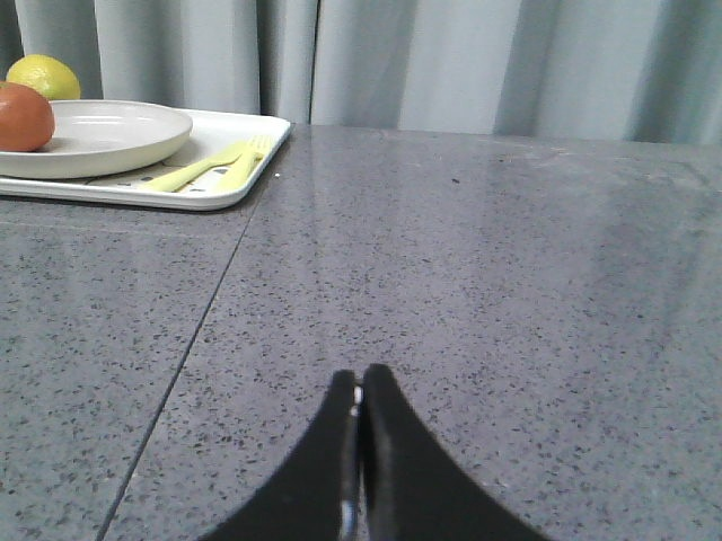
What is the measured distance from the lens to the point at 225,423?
218 mm

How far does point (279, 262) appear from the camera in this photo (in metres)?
0.345

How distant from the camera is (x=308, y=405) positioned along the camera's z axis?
0.754ft

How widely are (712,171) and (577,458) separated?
50.7 centimetres

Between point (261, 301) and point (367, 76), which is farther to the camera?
point (367, 76)

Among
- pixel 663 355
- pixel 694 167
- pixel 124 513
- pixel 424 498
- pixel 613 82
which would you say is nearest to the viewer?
pixel 424 498

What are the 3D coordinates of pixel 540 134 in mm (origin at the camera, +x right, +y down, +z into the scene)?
(237, -159, 721)

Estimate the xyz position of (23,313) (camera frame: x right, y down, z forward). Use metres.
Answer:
(-0.165, 0.028, 0.277)

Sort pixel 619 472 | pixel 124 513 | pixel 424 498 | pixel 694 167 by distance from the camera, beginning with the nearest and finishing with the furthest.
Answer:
pixel 424 498 < pixel 124 513 < pixel 619 472 < pixel 694 167

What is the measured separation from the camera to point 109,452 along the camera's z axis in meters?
0.201

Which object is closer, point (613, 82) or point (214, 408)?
point (214, 408)

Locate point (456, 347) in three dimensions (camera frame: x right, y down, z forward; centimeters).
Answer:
(4.8, 4.4, 27.3)

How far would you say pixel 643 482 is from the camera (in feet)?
0.670

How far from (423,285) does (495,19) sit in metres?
0.434

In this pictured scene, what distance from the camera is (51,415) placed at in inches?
8.51

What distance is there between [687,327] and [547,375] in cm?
10.5

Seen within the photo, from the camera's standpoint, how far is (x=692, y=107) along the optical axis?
694 mm

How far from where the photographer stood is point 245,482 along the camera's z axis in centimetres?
19.3

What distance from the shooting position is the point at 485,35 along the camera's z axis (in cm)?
64.4

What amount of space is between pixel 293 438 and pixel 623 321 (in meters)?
0.196

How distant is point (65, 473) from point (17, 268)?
170 millimetres

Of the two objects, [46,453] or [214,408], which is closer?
[46,453]

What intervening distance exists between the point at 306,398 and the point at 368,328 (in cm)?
6.1
